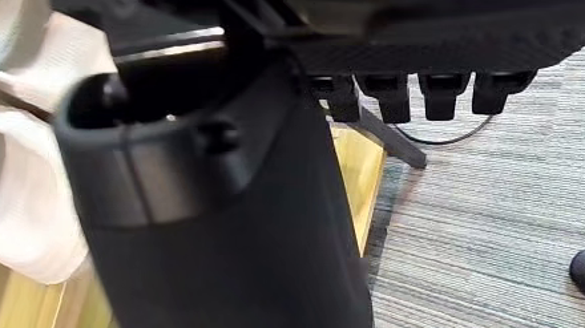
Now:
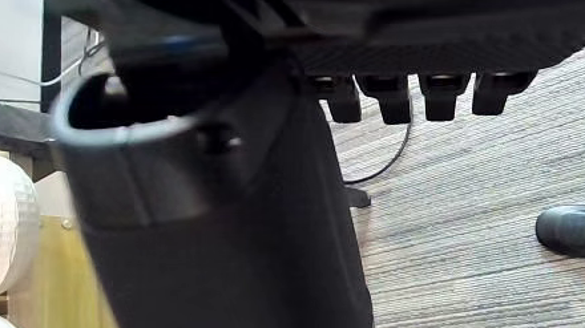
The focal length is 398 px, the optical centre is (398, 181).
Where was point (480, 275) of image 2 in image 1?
[498, 278]
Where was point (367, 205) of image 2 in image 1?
[421, 167]
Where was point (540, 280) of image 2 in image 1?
[553, 308]
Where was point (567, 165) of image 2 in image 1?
out of view
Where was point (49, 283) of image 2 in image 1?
hidden
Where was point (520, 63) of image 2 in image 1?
on the gripper
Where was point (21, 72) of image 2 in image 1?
out of view
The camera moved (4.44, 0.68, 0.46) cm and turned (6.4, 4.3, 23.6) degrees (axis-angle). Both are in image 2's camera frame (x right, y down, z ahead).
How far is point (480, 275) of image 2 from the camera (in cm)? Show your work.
Match in image 1: (498, 278)
Lens distortion: small
Without the rotation = (498, 278) rotated by (-6.4, -4.3, -23.6) degrees = (509, 280)
Shift in x = 509 - 480 = 29 px
Pixels from centre = 509 - 398 = 111 px
Depth = (focal length · move right - pixels from centre · move ahead) / shift = (398 · 4.44 - 111 · 0.46) / 29 = (1767.12 - 51.06) / 29 = 1716.06 / 29 = 59.2 cm
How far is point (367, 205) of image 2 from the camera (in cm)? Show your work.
Match in image 1: (421, 167)
Lens distortion: small
Without the rotation = (421, 167) rotated by (-6.4, -4.3, -23.6) degrees = (393, 208)
Shift in x = 393 - 367 = 26 px
Pixels from centre = 393 - 398 = -5 px
Depth = (focal length · move right - pixels from centre · move ahead) / shift = (398 · 4.44 - (-5) · 0.46) / 26 = (1767.12 - (-2.3)) / 26 = 1769.42 / 26 = 68.1 cm
